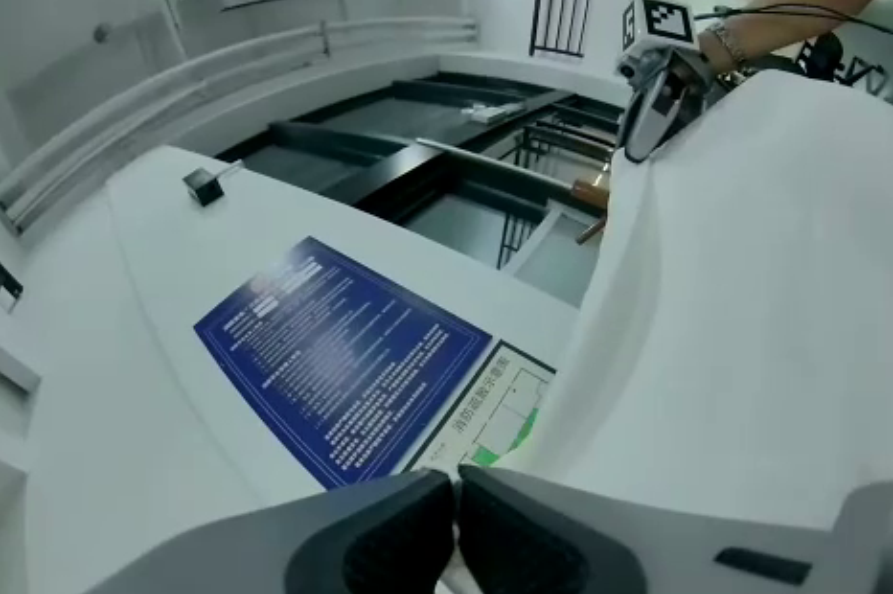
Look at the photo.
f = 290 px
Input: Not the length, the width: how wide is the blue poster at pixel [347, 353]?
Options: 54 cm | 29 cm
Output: 29 cm
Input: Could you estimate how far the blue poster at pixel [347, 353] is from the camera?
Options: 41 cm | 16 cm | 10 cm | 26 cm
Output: 41 cm
